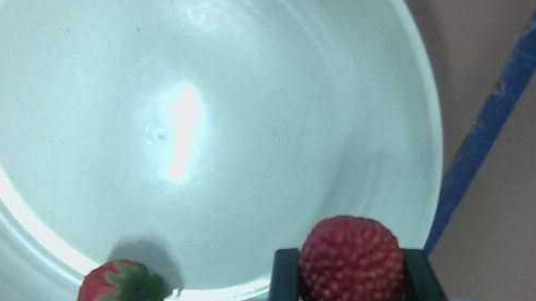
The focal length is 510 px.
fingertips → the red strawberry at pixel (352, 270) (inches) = 1.3
